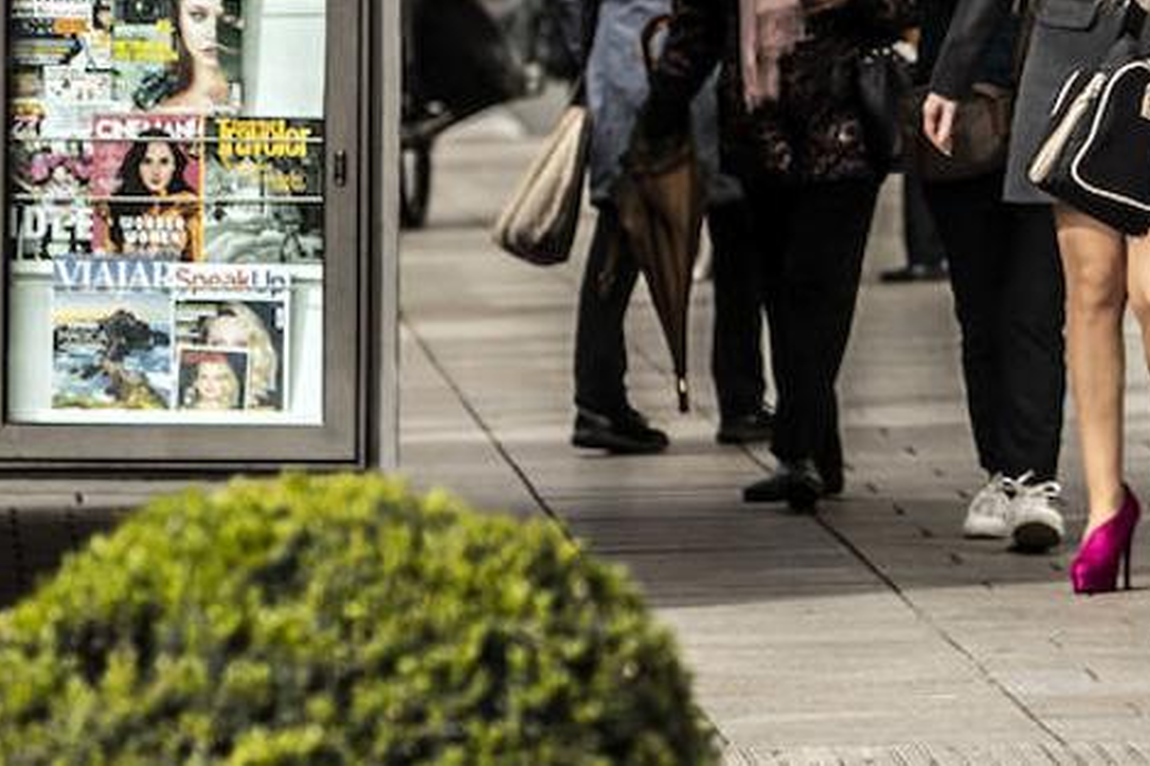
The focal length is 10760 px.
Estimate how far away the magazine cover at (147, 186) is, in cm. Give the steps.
Edges: (153, 128), (152, 258)
Physical size ≈ 24.2 cm
Size in the image = √((153 - 152)² + (258 - 128)²) = 130 px
Depth = focal length × physical size / size in the image = 10760 × 24.2 / 130 = 2003.0 cm
